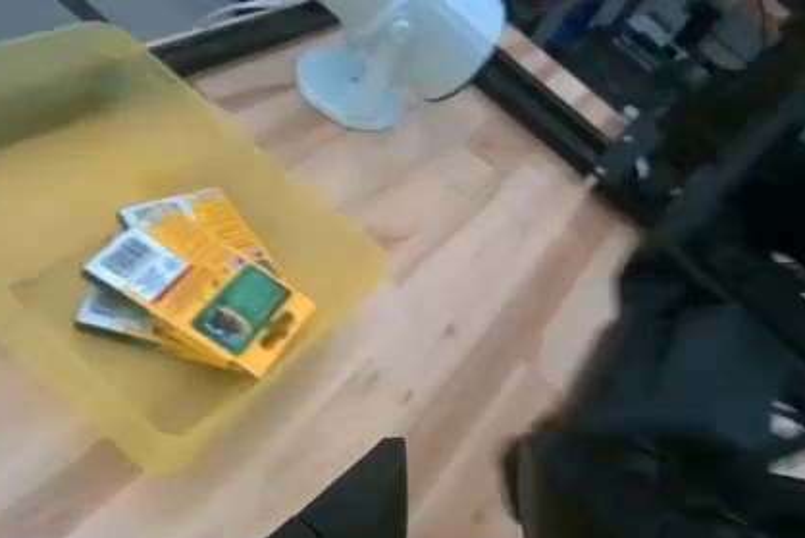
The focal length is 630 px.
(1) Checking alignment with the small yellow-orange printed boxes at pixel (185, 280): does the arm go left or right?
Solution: Left, no doubt.
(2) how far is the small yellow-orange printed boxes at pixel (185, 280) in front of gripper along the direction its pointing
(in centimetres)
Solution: The small yellow-orange printed boxes at pixel (185, 280) is 26.6 cm ahead.
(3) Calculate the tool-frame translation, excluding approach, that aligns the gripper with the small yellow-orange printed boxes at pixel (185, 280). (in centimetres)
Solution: The in-plane displacement from the gripper axis to the small yellow-orange printed boxes at pixel (185, 280) amounts to 14.6 cm to the left and 3.0 cm down.
